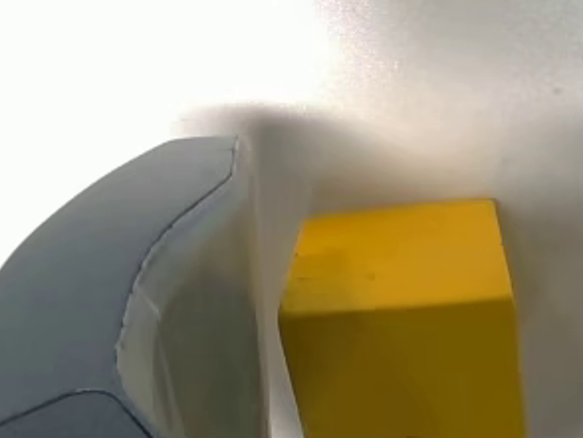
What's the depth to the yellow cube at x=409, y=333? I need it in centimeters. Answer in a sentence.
The yellow cube at x=409, y=333 is at a depth of 13.1 cm.

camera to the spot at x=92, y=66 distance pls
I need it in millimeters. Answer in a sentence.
In camera coordinates, the spot at x=92, y=66 has a depth of 162 mm.

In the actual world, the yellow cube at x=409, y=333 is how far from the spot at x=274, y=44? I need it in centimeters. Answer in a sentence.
The 3D distance between the yellow cube at x=409, y=333 and the spot at x=274, y=44 comes to 6.3 cm.

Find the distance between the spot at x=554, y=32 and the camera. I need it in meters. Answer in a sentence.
The camera is separated from the spot at x=554, y=32 by 0.146 m.

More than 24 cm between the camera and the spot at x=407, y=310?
no

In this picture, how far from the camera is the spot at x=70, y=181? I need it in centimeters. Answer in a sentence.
The spot at x=70, y=181 sits 17.6 cm from the camera.

